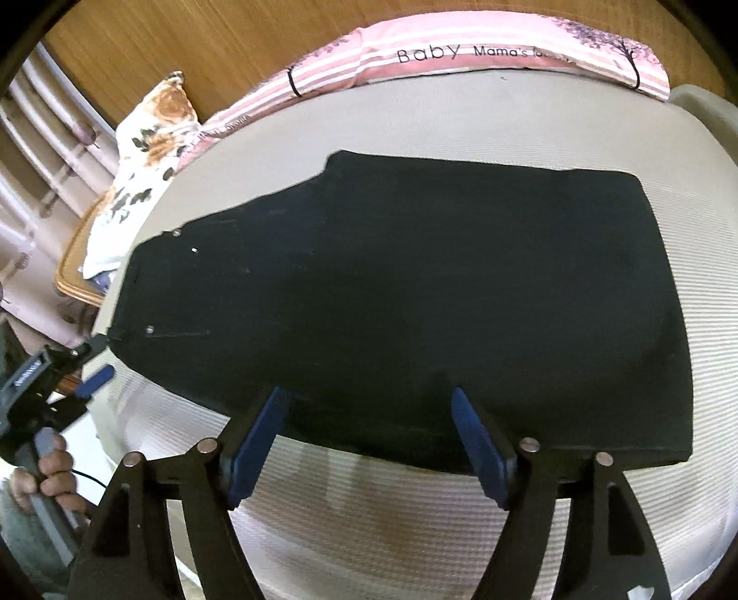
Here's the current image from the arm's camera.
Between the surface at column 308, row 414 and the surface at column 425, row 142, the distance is 25.5 centimetres.
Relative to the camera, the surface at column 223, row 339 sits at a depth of 20.5 centimetres.
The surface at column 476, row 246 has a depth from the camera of 17.0 centimetres.
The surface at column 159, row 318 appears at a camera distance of 23.4 centimetres.
